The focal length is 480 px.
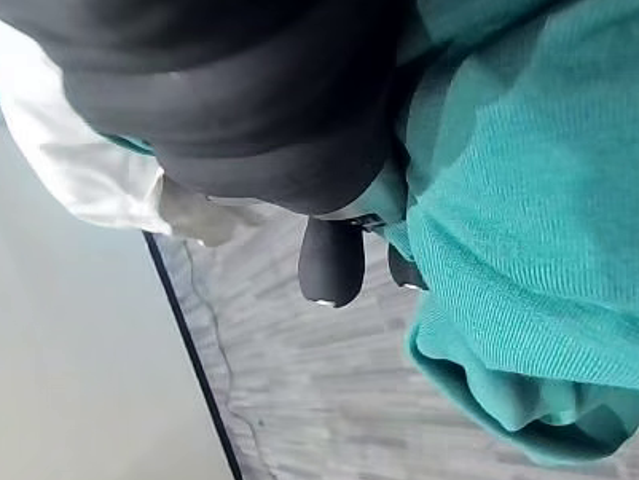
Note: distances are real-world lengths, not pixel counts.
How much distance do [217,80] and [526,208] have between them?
4.0 cm

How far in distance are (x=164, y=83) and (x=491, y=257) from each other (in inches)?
1.90

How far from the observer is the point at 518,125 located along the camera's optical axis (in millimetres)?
54

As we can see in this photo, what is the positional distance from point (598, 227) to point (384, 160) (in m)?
0.033

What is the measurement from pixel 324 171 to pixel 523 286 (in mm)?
33

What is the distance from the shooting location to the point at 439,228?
7.2cm

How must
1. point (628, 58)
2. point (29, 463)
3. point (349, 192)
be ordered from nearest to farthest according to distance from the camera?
point (628, 58) → point (349, 192) → point (29, 463)

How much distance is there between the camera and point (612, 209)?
0.050 metres

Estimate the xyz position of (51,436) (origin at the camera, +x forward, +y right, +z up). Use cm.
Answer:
(212.9, -111.9, -82.5)

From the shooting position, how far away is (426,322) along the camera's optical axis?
3.77 inches

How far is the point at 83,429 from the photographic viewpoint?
7.185 feet

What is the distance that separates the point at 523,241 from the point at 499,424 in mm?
62

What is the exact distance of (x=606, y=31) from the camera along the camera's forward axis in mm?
46

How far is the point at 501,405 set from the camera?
9.6 centimetres

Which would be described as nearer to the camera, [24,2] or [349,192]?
[24,2]

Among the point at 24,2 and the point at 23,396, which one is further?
the point at 23,396

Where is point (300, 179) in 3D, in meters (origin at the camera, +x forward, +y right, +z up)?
(0.069, -0.003, 0.009)

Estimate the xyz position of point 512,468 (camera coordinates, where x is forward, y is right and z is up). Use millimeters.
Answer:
(904, 372, -440)

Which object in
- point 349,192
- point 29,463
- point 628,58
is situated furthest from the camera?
point 29,463

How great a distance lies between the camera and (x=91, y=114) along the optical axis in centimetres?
5.6

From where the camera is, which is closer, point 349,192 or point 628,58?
point 628,58

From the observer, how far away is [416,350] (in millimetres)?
106

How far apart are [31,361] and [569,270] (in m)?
2.512
